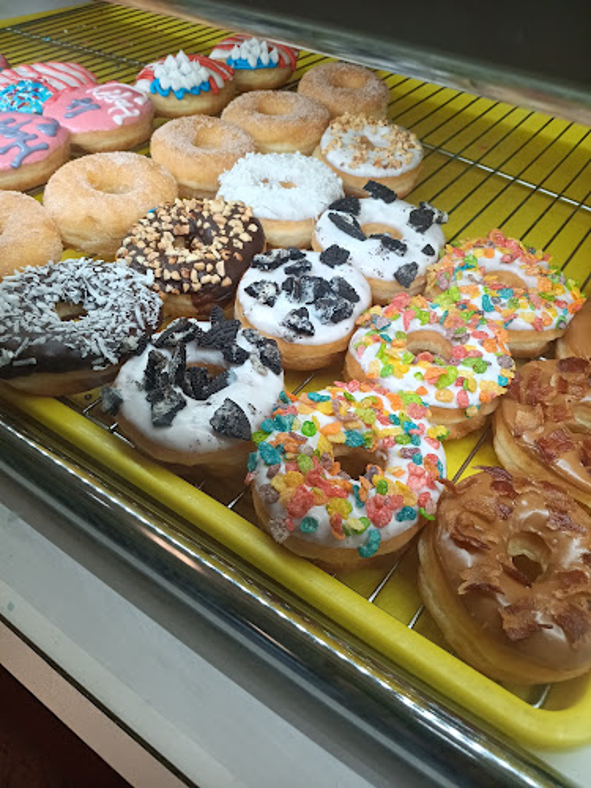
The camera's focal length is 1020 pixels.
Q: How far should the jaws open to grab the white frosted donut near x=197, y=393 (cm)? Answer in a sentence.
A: For the white frosted donut near x=197, y=393, the width is 9.7cm.
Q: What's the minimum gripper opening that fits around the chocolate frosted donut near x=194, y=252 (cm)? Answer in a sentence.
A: The real width of the chocolate frosted donut near x=194, y=252 is roughly 8.8cm.
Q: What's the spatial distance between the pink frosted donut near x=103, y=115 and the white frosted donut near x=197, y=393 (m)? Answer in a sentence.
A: Between the pink frosted donut near x=103, y=115 and the white frosted donut near x=197, y=393, the distance is 0.319m.
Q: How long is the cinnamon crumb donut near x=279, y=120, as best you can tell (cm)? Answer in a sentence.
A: A ruler laid along the cinnamon crumb donut near x=279, y=120 would read about 8.0cm.
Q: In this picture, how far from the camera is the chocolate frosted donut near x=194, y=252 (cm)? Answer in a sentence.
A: Measured from the camera, the chocolate frosted donut near x=194, y=252 is 66.2cm away.
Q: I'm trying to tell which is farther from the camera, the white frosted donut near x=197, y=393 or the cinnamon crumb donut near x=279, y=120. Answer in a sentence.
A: Comparing how far the white frosted donut near x=197, y=393 and the cinnamon crumb donut near x=279, y=120 are from the camera, the farther is the cinnamon crumb donut.
